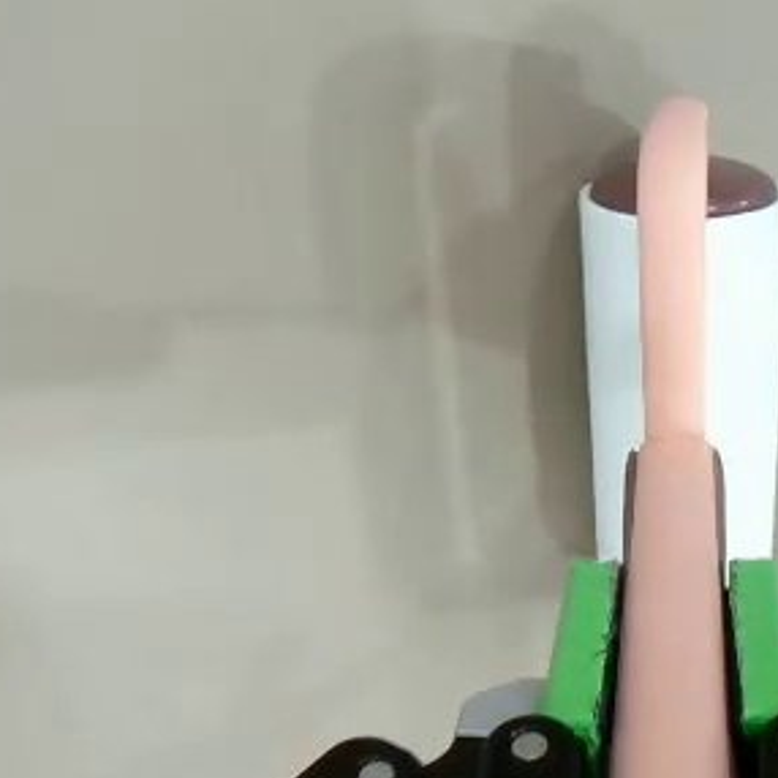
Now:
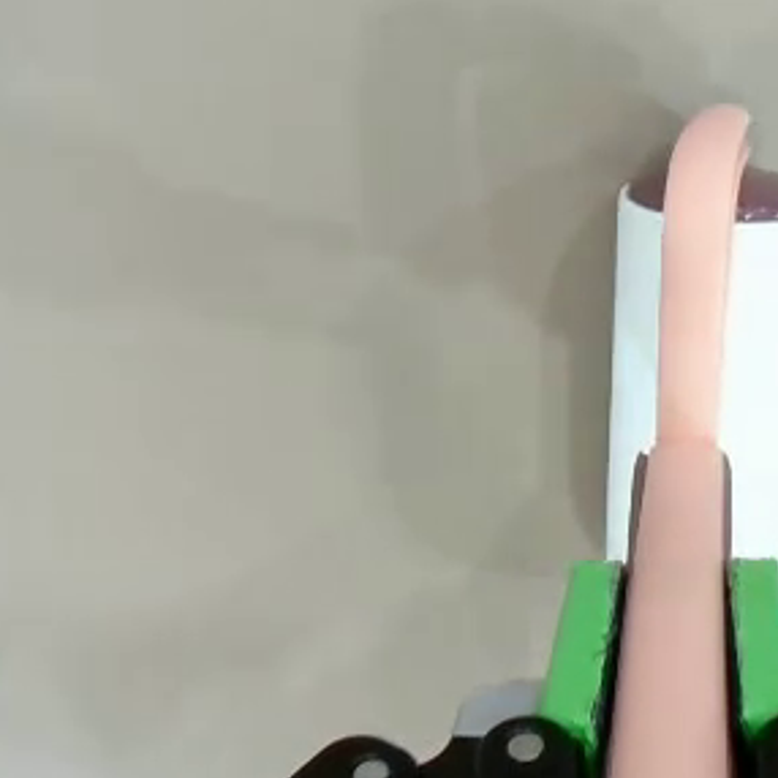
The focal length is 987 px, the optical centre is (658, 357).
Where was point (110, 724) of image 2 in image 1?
out of view
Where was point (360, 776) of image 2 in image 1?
on the gripper
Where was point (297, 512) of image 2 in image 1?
out of view
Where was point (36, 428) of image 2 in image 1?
out of view
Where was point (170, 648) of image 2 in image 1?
out of view
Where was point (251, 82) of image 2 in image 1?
out of view
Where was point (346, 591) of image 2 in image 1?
out of view
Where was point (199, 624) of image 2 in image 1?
out of view
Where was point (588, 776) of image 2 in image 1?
on the gripper
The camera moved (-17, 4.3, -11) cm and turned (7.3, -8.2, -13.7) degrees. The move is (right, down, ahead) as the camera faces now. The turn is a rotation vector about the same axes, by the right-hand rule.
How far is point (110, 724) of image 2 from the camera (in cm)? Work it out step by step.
In image 1: out of view, so can't triangulate
Estimated depth ≈ 21.0 cm
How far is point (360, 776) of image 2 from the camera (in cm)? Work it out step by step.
In image 1: it moves with the camera, so can't triangulate
Estimated depth ≈ 9.7 cm
